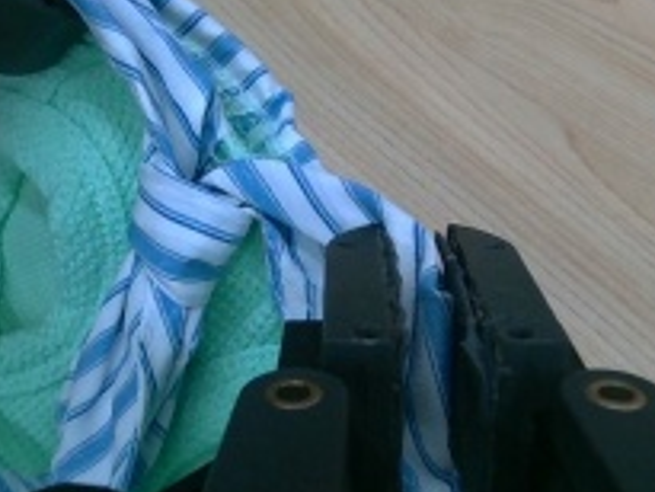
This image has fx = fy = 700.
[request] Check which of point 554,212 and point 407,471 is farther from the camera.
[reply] point 554,212
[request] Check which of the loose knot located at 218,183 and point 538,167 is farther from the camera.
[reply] point 538,167
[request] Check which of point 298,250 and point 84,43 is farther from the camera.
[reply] point 84,43
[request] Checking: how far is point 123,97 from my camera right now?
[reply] 116 mm
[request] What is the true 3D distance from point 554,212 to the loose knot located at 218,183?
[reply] 116 mm
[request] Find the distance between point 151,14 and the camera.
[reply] 104 mm
